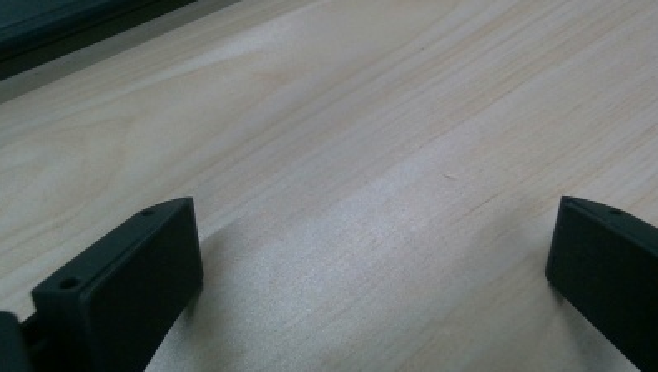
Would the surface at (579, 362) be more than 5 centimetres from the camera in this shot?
yep
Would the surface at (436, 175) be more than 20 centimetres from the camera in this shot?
nope
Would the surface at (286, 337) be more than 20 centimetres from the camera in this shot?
nope
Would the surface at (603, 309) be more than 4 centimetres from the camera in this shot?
yep
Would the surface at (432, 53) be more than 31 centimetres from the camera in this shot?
nope
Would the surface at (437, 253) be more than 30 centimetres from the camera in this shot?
nope
